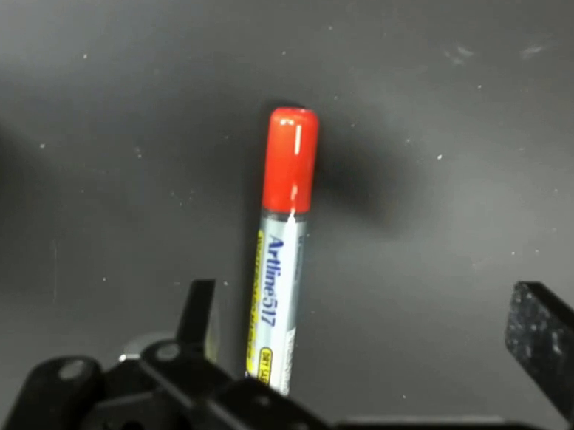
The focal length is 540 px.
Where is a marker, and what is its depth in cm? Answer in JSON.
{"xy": [293, 122], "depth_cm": 18.9}
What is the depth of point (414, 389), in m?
0.248
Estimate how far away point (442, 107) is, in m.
0.207
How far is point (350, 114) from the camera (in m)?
0.205
